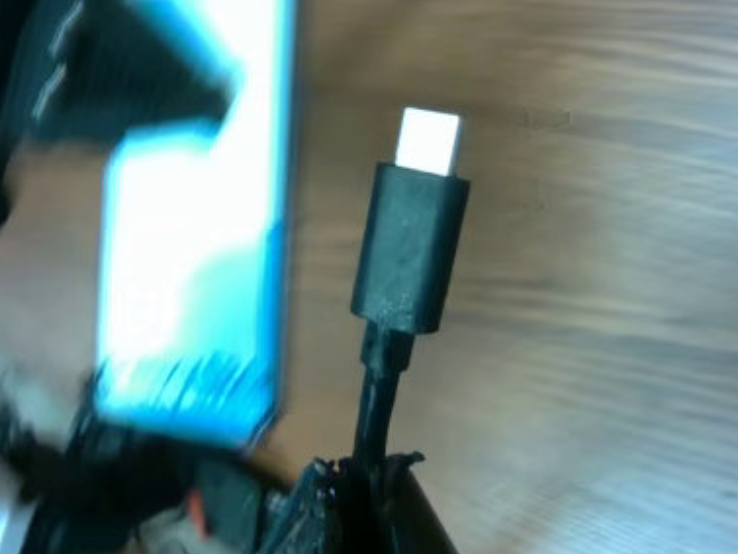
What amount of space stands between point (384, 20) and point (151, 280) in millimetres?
265

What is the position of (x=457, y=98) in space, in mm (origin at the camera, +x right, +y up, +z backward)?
(52, 106, -375)

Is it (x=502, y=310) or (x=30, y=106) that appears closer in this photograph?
(x=30, y=106)

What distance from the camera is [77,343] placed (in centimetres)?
65.5

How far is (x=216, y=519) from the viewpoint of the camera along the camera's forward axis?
0.511 meters

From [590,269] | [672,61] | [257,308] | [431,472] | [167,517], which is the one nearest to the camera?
[257,308]

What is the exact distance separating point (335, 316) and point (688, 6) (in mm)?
278

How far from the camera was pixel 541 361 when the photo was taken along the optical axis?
36.2cm

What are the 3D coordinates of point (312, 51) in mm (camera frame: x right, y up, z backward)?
(-39, 155, -434)

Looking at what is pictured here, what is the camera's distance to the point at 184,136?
196 millimetres

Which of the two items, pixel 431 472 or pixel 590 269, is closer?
pixel 590 269

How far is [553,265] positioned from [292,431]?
240 millimetres

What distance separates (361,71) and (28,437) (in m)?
0.345

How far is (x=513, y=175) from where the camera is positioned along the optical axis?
35.9cm

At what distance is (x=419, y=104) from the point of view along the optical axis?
1.277 feet

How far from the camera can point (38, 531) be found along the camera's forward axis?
1.307 feet

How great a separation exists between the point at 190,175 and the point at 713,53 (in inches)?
9.89

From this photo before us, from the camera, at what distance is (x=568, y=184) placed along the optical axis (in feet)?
1.123

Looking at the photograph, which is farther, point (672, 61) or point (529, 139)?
point (529, 139)

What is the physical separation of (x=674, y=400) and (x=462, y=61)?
8.65 inches

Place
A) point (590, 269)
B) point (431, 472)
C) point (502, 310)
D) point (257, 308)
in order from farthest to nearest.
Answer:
point (431, 472)
point (502, 310)
point (590, 269)
point (257, 308)

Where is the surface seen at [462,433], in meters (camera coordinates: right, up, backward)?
(0.059, -0.097, -0.396)

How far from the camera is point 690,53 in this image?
0.988ft
